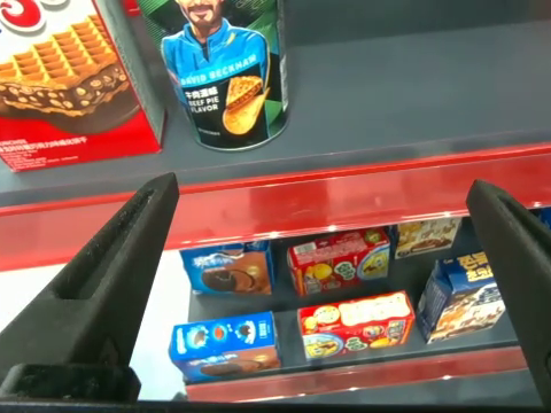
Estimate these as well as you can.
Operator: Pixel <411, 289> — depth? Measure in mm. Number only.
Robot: 580
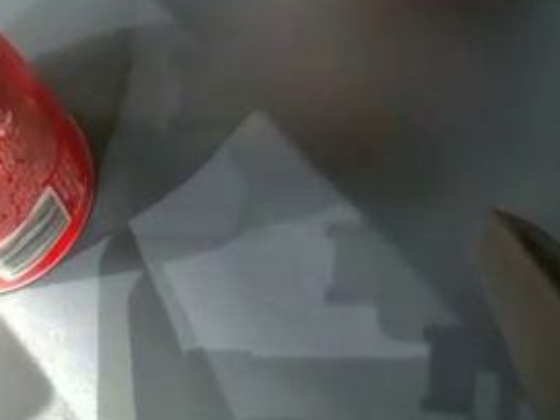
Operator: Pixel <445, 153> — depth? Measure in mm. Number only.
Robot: 233
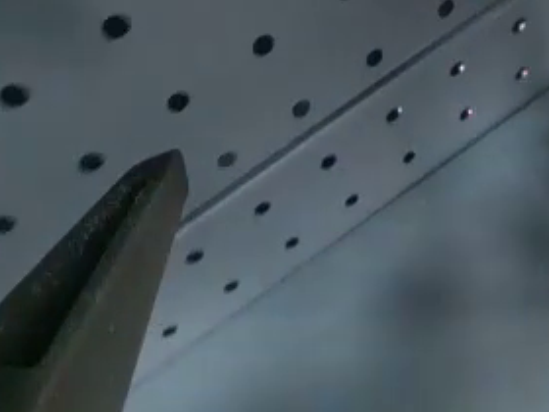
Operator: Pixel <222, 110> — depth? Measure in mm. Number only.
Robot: 169
